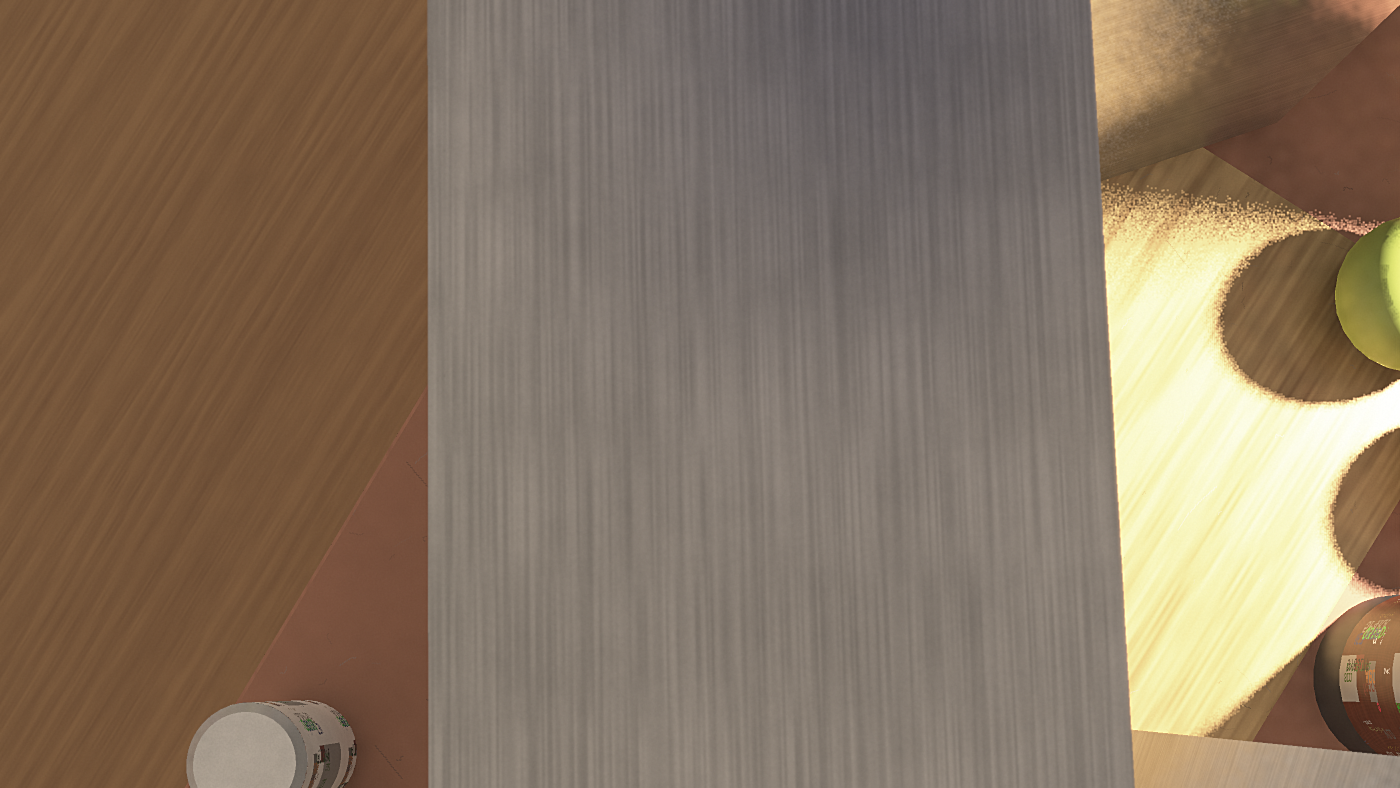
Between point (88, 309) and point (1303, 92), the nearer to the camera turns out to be point (1303, 92).
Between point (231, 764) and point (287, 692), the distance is 14 centimeters.
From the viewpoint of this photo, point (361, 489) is 162 centimeters away.
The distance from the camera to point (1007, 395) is 45 centimeters.
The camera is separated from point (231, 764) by 83 centimeters.
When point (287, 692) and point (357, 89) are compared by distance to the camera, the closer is point (287, 692).
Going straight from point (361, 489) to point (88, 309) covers 29 centimeters.
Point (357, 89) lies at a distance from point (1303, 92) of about 95 centimeters.
